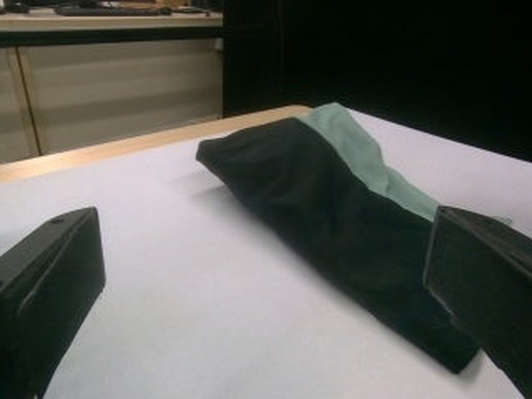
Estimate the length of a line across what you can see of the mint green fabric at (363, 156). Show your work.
Real size ≈ 14.6 cm
Opposite edges: (317, 109), (423, 217)
Apparent size = √((423 - 317)² + (217 - 109)²) = 151 px
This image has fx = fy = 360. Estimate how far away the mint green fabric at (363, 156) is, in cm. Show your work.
Distance from the camera = focal length · real size / apparent size = 360 · 14.6 / 151 = 34.8 cm
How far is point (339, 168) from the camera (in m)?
0.32
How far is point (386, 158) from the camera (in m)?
0.49
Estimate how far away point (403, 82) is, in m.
1.18
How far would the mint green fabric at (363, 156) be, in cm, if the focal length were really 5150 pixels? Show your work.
Distance from the camera = focal length · real size / apparent size = 5150 · 14.6 / 151 = 497.9 cm
